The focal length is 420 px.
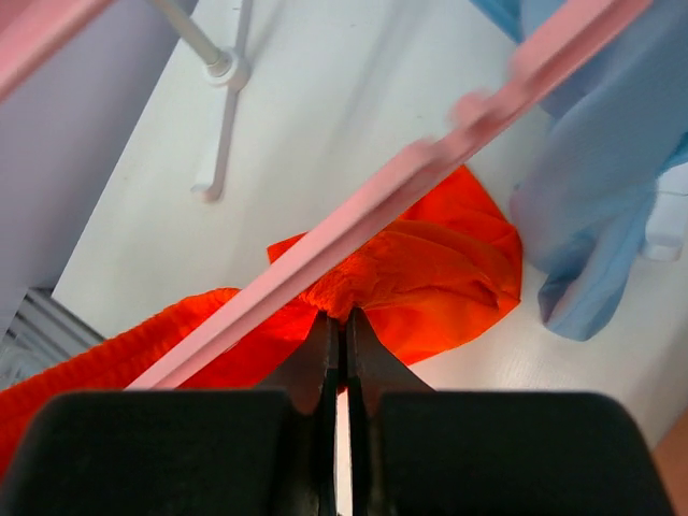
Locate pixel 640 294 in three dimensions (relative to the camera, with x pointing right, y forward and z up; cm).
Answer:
(26.9, 38.4, -2.9)

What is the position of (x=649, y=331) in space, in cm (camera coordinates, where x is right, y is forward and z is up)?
(27.3, 37.7, -6.2)

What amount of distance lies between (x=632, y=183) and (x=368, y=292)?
11.0cm

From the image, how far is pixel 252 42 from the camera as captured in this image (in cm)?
57.9

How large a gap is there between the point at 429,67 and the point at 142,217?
0.429 metres

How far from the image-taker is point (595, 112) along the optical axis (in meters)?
0.150

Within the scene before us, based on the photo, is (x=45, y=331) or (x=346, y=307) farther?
(x=45, y=331)

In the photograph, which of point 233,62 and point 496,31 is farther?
point 233,62

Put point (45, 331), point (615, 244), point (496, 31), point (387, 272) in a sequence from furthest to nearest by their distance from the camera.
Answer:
point (45, 331) → point (496, 31) → point (615, 244) → point (387, 272)

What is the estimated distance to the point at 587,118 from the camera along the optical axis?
15.6 centimetres

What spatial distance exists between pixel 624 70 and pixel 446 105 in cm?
36.6

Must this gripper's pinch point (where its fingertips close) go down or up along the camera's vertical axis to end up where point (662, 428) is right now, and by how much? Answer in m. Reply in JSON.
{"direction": "down", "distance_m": 0.125}

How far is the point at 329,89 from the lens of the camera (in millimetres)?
527

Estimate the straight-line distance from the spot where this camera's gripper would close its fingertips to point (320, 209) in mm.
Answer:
364

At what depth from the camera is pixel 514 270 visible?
0.407 m

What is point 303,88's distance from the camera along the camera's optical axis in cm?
53.9

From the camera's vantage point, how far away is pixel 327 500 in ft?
0.242

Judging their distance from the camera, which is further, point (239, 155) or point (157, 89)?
point (157, 89)

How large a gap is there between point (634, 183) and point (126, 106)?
684mm

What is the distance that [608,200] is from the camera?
0.573 ft

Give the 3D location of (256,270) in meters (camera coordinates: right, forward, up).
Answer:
(-0.112, 0.516, -0.009)

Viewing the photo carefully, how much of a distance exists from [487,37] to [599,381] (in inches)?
15.07

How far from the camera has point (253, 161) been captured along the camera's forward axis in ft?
1.786

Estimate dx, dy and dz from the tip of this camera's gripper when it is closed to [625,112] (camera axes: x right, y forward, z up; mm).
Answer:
(94, -11, 69)

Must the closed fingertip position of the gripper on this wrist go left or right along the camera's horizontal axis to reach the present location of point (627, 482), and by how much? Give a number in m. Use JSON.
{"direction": "right", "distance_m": 0.022}

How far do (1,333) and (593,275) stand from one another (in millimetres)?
777

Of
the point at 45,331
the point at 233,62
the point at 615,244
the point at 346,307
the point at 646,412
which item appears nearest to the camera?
the point at 346,307
